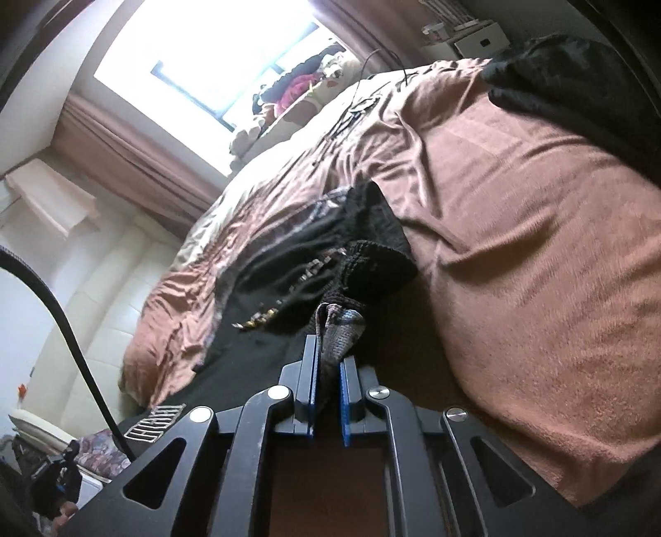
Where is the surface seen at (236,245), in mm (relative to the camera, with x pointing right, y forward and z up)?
(-319, 848, 130)

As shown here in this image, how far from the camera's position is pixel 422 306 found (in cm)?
20.6

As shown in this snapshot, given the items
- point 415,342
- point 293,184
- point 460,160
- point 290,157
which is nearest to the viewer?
point 415,342

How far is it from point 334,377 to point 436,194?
0.24 meters

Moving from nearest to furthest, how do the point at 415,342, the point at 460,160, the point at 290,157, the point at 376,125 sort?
the point at 415,342, the point at 460,160, the point at 376,125, the point at 290,157

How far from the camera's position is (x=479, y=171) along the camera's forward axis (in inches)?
9.14

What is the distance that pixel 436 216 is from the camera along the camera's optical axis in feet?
0.82

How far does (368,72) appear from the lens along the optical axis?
3.865 feet

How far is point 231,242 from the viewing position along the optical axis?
3.092 feet

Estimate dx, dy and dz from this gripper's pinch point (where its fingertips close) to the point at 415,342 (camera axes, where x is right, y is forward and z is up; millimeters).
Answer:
(64, 64, -9)

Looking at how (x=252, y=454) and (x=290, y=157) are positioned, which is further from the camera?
(x=290, y=157)

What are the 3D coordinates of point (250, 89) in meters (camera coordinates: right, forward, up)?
(-0.771, 1.936, 1.872)

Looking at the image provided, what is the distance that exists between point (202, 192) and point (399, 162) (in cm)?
169.1

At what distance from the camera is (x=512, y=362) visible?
128 mm

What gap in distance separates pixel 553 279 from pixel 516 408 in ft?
0.29

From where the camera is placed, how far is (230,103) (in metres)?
2.02

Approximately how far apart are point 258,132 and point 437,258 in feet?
5.52

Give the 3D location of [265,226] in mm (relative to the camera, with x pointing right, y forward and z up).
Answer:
(-168, 650, 146)

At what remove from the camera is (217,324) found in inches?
22.51

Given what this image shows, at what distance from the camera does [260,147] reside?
5.061 feet

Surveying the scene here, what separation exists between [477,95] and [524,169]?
0.825 feet

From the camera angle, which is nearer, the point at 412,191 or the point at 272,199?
the point at 412,191

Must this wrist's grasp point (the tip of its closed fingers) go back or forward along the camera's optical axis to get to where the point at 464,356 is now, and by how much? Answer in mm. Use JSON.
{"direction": "forward", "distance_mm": 28}

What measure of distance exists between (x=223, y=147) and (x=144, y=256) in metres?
1.12

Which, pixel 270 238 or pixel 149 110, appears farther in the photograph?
pixel 149 110

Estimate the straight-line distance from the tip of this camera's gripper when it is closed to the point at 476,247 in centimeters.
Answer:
14.9

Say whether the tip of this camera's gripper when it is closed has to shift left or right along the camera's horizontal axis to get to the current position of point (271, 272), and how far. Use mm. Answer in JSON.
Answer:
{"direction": "left", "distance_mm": 99}
